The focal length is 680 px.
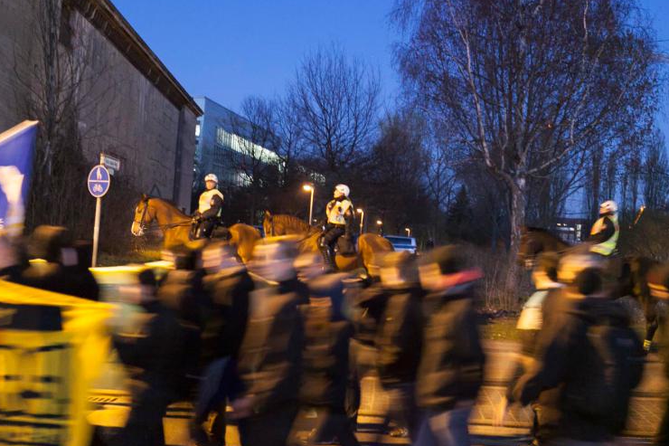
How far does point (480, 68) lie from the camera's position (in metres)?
20.5

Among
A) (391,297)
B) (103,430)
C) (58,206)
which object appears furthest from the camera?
(58,206)

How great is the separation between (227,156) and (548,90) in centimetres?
4276

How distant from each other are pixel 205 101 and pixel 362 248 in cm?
6819

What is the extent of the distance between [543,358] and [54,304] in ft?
10.9

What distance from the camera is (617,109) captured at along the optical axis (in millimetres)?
19679

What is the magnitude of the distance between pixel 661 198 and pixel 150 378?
49.3 metres

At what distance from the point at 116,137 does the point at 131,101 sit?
12.4ft

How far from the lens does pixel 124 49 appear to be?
34122 mm

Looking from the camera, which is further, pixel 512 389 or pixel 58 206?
pixel 58 206

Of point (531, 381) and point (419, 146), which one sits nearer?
point (531, 381)

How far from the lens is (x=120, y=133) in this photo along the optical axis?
3343cm

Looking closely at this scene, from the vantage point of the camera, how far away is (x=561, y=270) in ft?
16.7

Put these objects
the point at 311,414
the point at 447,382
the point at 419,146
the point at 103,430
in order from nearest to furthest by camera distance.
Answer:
the point at 447,382 < the point at 103,430 < the point at 311,414 < the point at 419,146

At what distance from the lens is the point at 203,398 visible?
578 cm

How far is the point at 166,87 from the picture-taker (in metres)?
43.2

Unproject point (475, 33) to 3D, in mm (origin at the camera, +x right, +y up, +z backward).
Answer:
(4184, 5650, -20196)

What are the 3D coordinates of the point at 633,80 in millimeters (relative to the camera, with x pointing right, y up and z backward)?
(8625, 4097, -19561)

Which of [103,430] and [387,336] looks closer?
[387,336]

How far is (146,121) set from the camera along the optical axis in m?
38.4

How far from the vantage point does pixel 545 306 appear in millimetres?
5425

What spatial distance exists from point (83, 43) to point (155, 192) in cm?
1676

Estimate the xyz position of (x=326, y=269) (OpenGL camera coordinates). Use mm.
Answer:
(-143, -859, -12703)
